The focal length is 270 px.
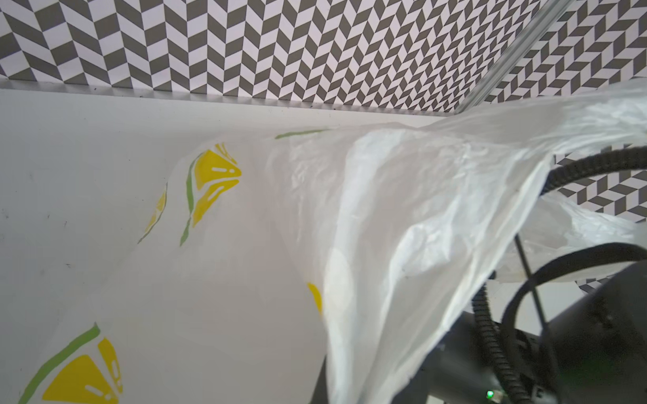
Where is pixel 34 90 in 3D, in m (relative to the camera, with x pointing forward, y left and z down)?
(0.338, 0.361, -0.130)

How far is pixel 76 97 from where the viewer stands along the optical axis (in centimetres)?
35.1

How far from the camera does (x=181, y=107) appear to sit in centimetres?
39.7

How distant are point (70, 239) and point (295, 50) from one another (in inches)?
15.21

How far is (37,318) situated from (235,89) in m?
0.37

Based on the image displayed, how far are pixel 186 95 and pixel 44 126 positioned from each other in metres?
0.18

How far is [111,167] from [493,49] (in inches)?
31.91

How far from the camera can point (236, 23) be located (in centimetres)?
37.9

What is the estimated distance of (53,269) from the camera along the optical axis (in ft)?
0.81

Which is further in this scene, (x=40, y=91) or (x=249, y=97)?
(x=249, y=97)

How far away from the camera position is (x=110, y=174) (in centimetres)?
31.4

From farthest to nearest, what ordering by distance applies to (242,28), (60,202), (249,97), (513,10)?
1. (513,10)
2. (249,97)
3. (242,28)
4. (60,202)

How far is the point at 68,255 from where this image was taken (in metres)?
0.26

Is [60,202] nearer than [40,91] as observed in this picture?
Yes

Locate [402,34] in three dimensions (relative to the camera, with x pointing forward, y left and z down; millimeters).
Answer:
(508, -151, -297)

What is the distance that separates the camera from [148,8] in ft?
1.08

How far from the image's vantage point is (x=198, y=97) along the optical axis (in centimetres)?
43.7

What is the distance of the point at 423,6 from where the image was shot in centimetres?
47.8

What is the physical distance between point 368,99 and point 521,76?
0.42 meters

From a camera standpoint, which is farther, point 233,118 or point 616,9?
point 616,9

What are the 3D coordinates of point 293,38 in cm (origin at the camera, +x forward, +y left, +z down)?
(42.8, 4.6, -24.4)

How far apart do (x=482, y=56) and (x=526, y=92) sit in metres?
0.14

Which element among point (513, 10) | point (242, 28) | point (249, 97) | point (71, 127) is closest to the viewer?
point (71, 127)
